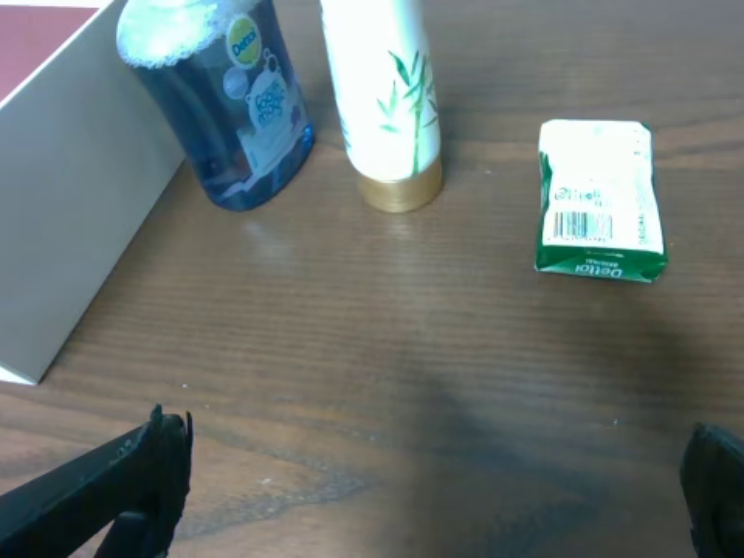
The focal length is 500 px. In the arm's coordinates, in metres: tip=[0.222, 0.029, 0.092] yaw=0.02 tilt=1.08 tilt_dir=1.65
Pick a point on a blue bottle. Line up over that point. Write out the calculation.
Blue bottle: at (202, 48)
Where the gripper would land: (463, 550)
Gap right in the image: about -0.102 m
Gap up in the image: about 0.177 m
Image right, in the arm's axes = (cos(yaw), sin(yaw)) = (cos(0.02), sin(0.02)) = (1.000, 0.020)
Image up, in the arm's axes = (-sin(yaw), cos(yaw)) = (-0.020, 1.000)
Move = gap right * image right + gap up * image up = -0.102 * (1.000, 0.020) + 0.177 * (-0.020, 1.000) = (-0.106, 0.175) m
Goal = tip + move = (0.222, 0.029) + (-0.106, 0.175) = (0.116, 0.204) m
Length of the move = sqrt((-0.106)^2 + 0.175^2) = 0.205 m
Lined up before moving (within 0.02 m)? 0.205 >= 0.02, so no
